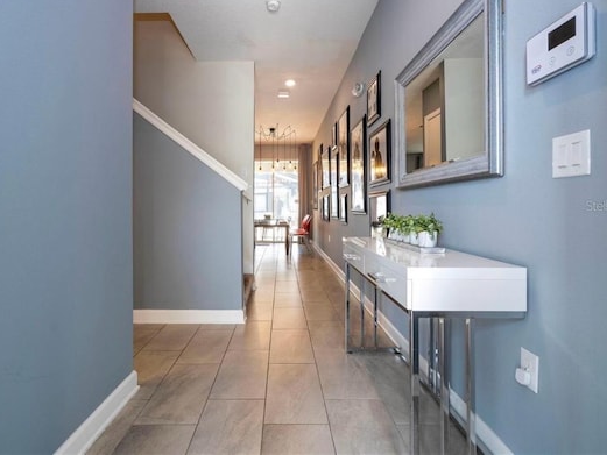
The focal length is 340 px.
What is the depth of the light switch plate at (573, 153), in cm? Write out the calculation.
Opposite edges: (571, 133), (571, 177)
Actual size: about 12.7 cm
Size in pixels = 177 - 133 = 44 px
Distance from the camera = focal length * actual size / size in pixels = 340 * 12.7 / 44 = 98.1 cm
